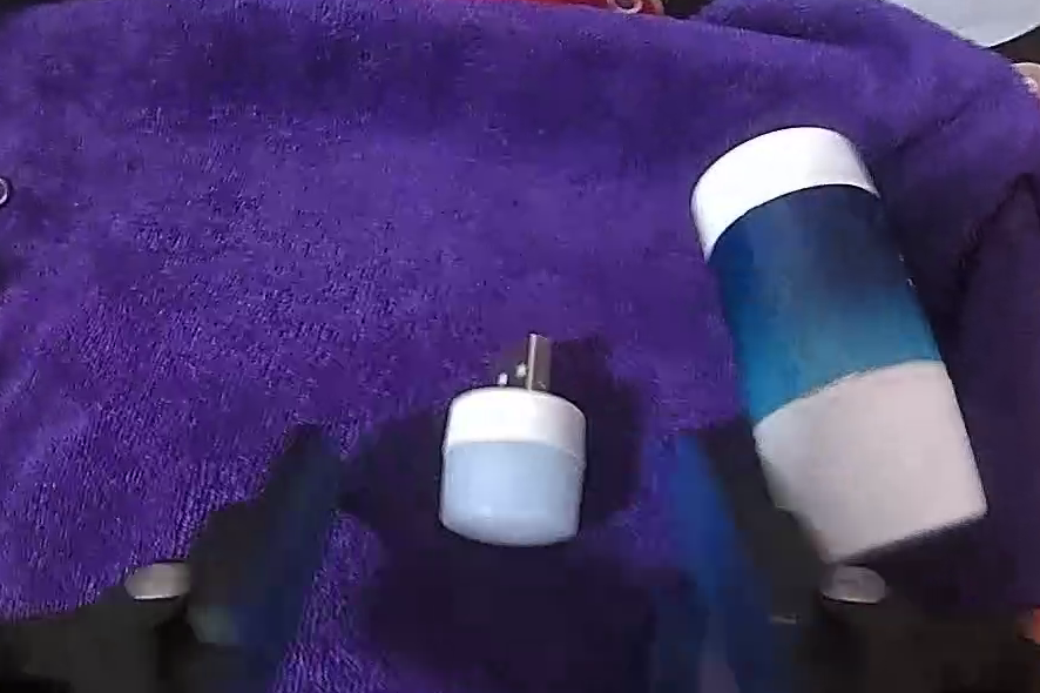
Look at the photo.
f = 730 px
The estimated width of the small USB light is 2.3 cm.
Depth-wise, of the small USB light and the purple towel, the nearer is the small USB light.
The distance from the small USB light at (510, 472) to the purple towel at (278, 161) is 9.8 cm.
